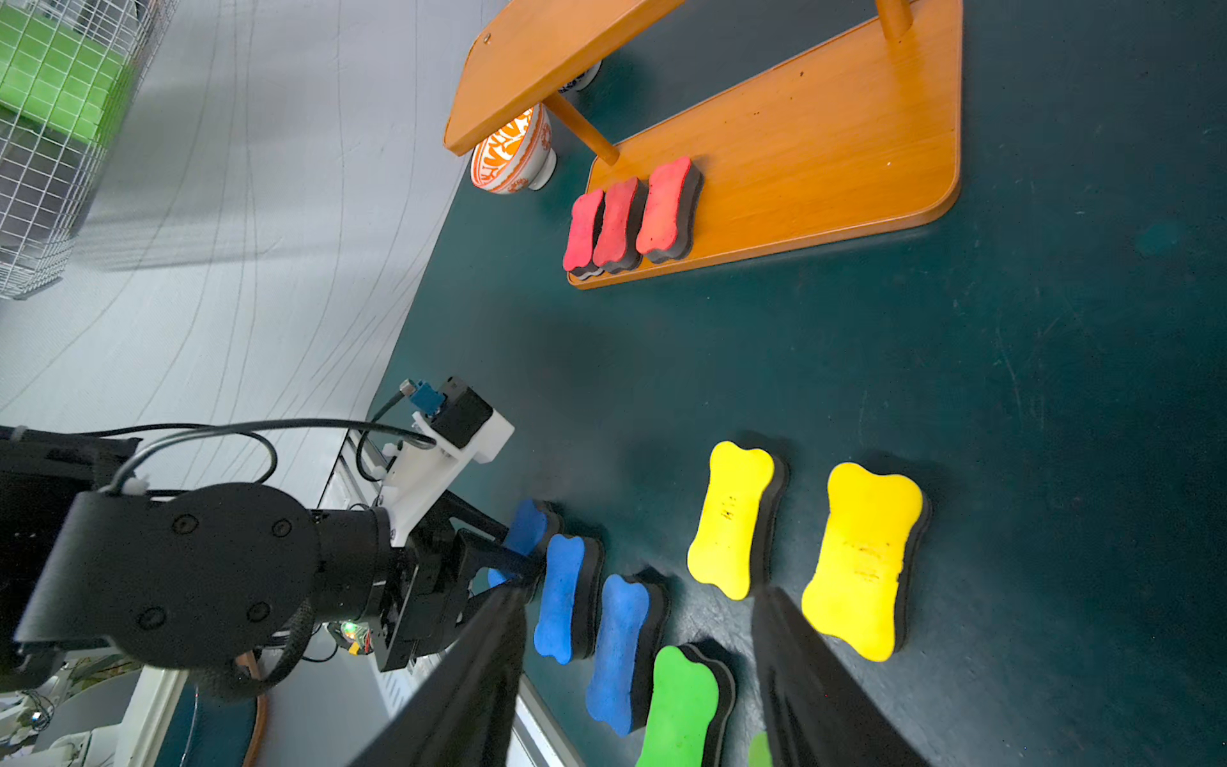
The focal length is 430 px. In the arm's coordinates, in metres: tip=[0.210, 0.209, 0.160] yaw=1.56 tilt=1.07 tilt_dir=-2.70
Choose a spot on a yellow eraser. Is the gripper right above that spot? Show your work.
Yellow eraser: at (854, 595)
Going straight down, the gripper lands at: (824, 612)
Gap right in the image ≈ 0.014 m
Gap up in the image ≈ 0.006 m
Image right, in the arm's axes = (cos(yaw), sin(yaw)) = (cos(1.56), sin(1.56)) = (0.011, 1.000)
Image up, in the arm's axes = (-sin(yaw), cos(yaw)) = (-1.000, 0.011)
Move = gap right · image right + gap up · image up = 0.014 · (0.011, 1.000) + 0.006 · (-1.000, 0.011) = (-0.006, 0.014) m
New position = tip + move = (0.210, 0.209) + (-0.006, 0.014) = (0.204, 0.223) m
Length of the move = √((-0.006)² + 0.014²) = 0.015 m
Lined up (within 0.02 m)? 0.015 < 0.02, so yes
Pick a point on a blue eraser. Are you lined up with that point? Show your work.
Blue eraser: at (632, 600)
Going straight down, the gripper lands at: (824, 612)
Gap right in the image ≈ -0.102 m
Gap up in the image ≈ 0.004 m
Image right, in the arm's axes = (cos(yaw), sin(yaw)) = (cos(1.56), sin(1.56)) = (0.011, 1.000)
Image up, in the arm's axes = (-sin(yaw), cos(yaw)) = (-1.000, 0.011)
Move = gap right · image right + gap up · image up = -0.102 · (0.011, 1.000) + 0.004 · (-1.000, 0.011) = (-0.005, -0.102) m
New position = tip + move = (0.210, 0.209) + (-0.005, -0.102) = (0.205, 0.107) m
Length of the move = √((-0.005)² + (-0.102)²) = 0.102 m
Lined up (within 0.02 m)? 0.102 ≥ 0.02, so no
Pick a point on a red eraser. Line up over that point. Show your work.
Red eraser: at (585, 211)
Going straight down, the gripper lands at: (824, 612)
Gap right in the image ≈ -0.135 m
Gap up in the image ≈ 0.285 m
Image right, in the arm's axes = (cos(yaw), sin(yaw)) = (cos(1.56), sin(1.56)) = (0.011, 1.000)
Image up, in the arm's axes = (-sin(yaw), cos(yaw)) = (-1.000, 0.011)
Move = gap right · image right + gap up · image up = -0.135 · (0.011, 1.000) + 0.285 · (-1.000, 0.011) = (-0.286, -0.132) m
New position = tip + move = (0.210, 0.209) + (-0.286, -0.132) = (-0.076, 0.077) m
Length of the move = √((-0.286)² + (-0.132)²) = 0.315 m
Lined up to begin with (within 0.02 m)? 0.315 ≥ 0.02, so no
